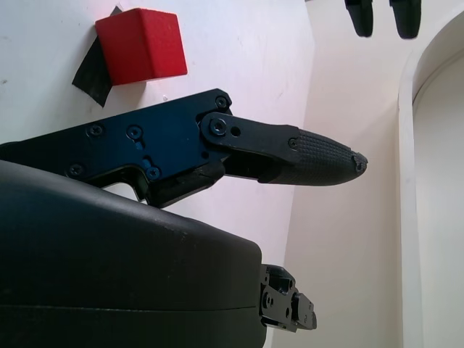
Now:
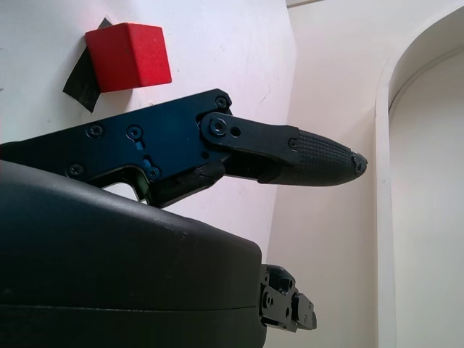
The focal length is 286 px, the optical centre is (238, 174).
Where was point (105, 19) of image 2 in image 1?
[116, 7]
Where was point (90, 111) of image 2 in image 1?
[102, 105]
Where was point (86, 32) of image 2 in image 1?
[97, 21]
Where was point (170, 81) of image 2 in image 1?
[185, 73]
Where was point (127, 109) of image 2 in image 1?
[140, 103]
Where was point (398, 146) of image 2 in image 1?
[423, 143]
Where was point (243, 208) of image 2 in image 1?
[259, 208]
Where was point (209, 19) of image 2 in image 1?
[224, 10]
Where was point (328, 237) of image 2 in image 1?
[348, 238]
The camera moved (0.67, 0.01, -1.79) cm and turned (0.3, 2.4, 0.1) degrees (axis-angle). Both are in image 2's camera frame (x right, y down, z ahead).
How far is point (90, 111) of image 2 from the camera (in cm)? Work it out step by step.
In image 1: (102, 105)
Lens distortion: small
Corrected for the turn = (102, 105) rotated by (-0.3, -2.4, -0.1) degrees = (87, 105)
Parallax in y = 105 - 111 = -6 px, too small to triangulate
Depth by eye ≈ 23.4 cm
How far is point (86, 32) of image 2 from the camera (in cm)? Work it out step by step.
In image 1: (97, 21)
Lens distortion: small
Corrected for the turn = (97, 21) rotated by (-0.3, -2.4, -0.1) degrees = (82, 20)
Parallax in y = 20 - 32 = -12 px
Pixels from centre = 20 - 174 = -154 px
Depth = (focal length * move down - pixels from centre * move ahead) / parallax = (286 * 0.01 - (-154) * (-1.79)) / (-12) = (2.86 - 275.66) / (-12) = -272.8 / (-12) = 22.7 cm
